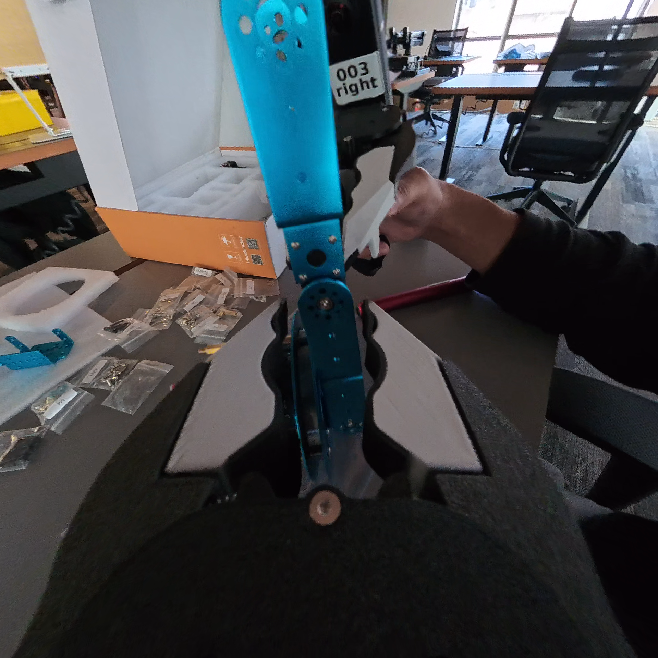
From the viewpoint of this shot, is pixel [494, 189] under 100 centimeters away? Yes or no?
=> No
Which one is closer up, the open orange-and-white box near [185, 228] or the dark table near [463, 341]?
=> The dark table
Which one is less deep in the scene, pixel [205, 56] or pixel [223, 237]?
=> Pixel [223, 237]
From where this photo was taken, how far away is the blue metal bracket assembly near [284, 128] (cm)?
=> Around 9.1 centimeters
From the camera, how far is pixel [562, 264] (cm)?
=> Around 27.4 centimeters
